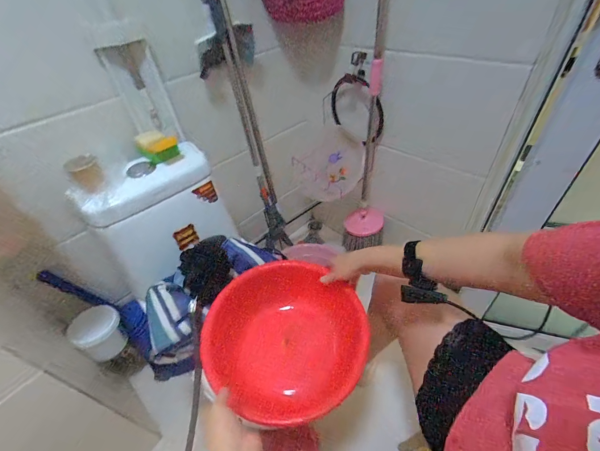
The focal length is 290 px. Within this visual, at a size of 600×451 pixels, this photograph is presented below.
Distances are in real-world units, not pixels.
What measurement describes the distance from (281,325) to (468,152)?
82.1cm

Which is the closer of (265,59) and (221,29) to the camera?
(221,29)

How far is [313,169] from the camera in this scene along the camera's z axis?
1.17m

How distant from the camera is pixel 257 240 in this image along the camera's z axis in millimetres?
1288

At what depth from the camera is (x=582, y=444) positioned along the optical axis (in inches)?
8.89

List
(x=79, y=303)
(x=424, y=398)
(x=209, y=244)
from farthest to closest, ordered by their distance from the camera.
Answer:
(x=79, y=303) > (x=209, y=244) > (x=424, y=398)

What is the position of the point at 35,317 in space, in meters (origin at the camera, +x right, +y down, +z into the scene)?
(-0.701, 0.244, 0.761)

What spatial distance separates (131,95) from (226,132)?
0.37m

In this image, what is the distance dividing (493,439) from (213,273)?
1.978ft

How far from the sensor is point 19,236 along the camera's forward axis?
2.412ft

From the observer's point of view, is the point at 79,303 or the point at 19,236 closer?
the point at 19,236

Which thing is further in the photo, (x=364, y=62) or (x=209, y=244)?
(x=364, y=62)

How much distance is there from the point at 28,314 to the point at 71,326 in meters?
0.11

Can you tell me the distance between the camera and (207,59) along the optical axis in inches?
33.25

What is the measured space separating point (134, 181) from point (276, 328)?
503 mm

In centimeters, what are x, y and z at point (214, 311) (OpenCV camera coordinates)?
(-18.7, 19.0, 63.1)

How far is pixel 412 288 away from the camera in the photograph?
1.658ft

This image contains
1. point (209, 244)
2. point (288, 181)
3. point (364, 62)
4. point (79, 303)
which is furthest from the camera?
point (288, 181)

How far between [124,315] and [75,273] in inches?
7.67

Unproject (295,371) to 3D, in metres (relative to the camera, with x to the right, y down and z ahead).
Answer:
(-0.010, 0.319, 0.624)

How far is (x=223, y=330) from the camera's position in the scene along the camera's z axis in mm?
625

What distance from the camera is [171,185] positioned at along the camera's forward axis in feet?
2.48

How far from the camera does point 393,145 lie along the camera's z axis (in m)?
1.02
